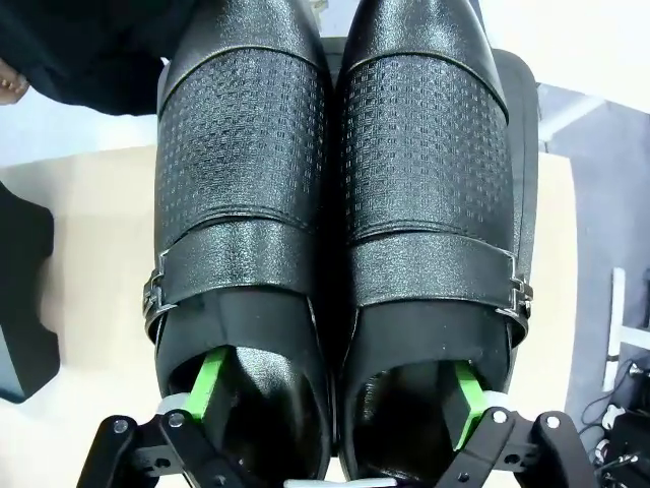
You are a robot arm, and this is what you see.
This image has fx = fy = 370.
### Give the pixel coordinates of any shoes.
(x=244, y=154)

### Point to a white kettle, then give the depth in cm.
I don't see any white kettle in this image.

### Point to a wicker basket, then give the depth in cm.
I can't tell, because I don't see any wicker basket.

